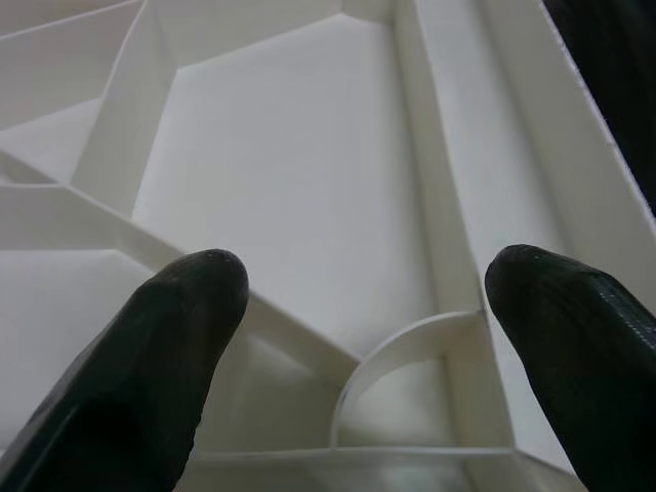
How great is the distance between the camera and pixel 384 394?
12.6 cm

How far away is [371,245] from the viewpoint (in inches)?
6.09

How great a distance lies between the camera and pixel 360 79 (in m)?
0.206

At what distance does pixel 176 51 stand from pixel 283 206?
11.5 cm

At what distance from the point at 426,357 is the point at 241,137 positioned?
0.125 meters

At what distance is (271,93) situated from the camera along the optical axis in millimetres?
203

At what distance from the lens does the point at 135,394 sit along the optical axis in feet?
0.189

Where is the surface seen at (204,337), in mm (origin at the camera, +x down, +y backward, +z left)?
(17, -77, 24)

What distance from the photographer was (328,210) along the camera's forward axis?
0.543ft

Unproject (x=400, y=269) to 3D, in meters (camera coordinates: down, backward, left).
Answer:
(0.008, -0.148, -0.024)

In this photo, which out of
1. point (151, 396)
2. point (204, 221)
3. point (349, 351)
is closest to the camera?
point (151, 396)

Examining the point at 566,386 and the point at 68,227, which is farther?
the point at 68,227

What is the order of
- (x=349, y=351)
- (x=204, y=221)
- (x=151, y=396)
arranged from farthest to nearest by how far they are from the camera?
(x=204, y=221) → (x=349, y=351) → (x=151, y=396)

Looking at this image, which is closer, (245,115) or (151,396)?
(151,396)

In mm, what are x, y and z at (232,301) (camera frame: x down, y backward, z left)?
(12, -89, 21)

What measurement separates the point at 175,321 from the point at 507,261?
0.068 m

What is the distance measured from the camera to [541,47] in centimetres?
16.8

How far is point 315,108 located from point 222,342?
14.0cm

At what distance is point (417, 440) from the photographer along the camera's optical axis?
0.391ft

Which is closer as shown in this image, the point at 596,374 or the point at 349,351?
the point at 596,374

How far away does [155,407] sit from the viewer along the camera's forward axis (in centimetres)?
6.1

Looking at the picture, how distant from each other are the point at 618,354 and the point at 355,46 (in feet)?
0.666
